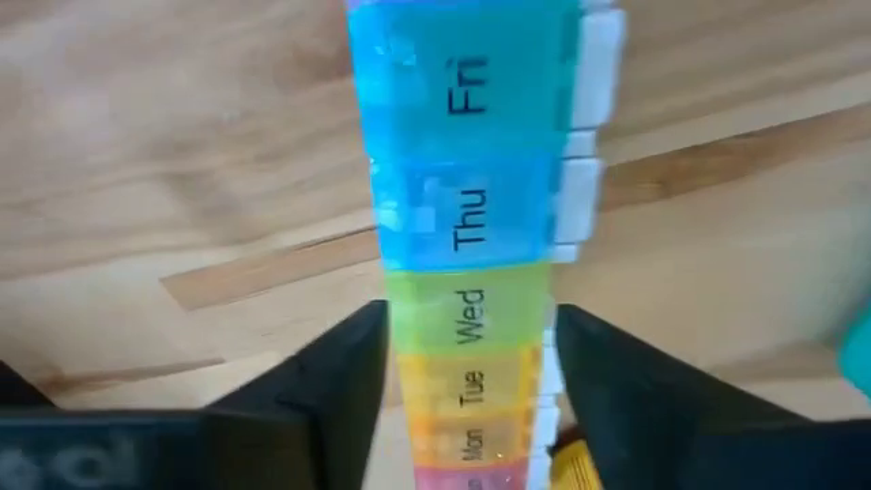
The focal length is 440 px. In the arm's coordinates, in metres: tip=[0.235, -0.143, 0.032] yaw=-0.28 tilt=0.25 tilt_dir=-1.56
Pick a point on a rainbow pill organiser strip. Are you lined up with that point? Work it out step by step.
Rainbow pill organiser strip: pixel (467, 72)
Spot straight below the gripper: (479, 325)
Error right in the picture ≈ -0.005 m
Error up in the picture ≈ 0.060 m
Picture right, in the arm's axes = (cos(yaw), sin(yaw)) = (cos(-0.28), sin(-0.28)) = (0.961, -0.276)
Picture up, in the arm's axes = (-sin(yaw), cos(yaw)) = (0.276, 0.961)
Move = error right × picture right + error up × picture up = -0.005 × (0.961, -0.276) + 0.060 × (0.276, 0.961) = (0.012, 0.059) m
New position = tip + move = (0.235, -0.143) + (0.012, 0.059) = (0.247, -0.084) m
Length of the move = √(0.012² + 0.059²) = 0.060 m
Lined up (within 0.02 m)? 0.060 ≥ 0.02, so no
